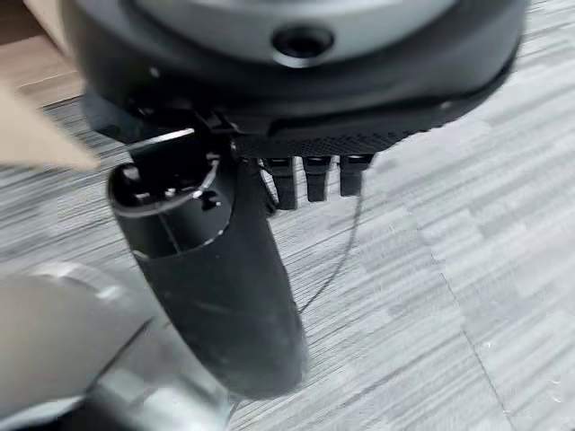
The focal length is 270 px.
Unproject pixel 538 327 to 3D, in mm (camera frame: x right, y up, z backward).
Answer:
(620, -255, -662)

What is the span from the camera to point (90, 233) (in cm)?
57.4

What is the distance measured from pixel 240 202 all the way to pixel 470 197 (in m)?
0.825

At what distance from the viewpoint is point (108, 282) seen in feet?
0.635

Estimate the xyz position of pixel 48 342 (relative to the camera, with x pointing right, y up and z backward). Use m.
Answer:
(-0.105, -0.052, -0.118)

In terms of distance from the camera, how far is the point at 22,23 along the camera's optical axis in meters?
0.547

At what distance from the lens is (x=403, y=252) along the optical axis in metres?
0.661

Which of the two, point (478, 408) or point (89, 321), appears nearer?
point (89, 321)

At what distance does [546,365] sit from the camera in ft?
2.106

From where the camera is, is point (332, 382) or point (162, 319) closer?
point (162, 319)

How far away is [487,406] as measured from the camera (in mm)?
603

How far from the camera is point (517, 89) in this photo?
2.719ft

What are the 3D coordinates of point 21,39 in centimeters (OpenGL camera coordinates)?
(-56.1, 39.0, -55.4)

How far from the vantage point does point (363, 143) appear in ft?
0.214

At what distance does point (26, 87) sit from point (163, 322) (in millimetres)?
697

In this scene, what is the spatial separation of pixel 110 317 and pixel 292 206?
11.6 centimetres

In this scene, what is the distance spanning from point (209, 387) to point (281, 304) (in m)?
0.110

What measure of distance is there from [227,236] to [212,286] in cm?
1.3

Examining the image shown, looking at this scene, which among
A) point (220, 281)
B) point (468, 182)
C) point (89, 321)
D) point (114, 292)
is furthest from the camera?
point (468, 182)

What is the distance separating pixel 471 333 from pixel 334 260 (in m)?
0.364

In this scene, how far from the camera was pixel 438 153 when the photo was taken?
2.422ft

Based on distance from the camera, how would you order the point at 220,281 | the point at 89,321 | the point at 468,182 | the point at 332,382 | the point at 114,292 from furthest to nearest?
the point at 468,182 → the point at 332,382 → the point at 114,292 → the point at 89,321 → the point at 220,281

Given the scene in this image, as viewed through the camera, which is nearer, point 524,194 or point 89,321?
point 89,321
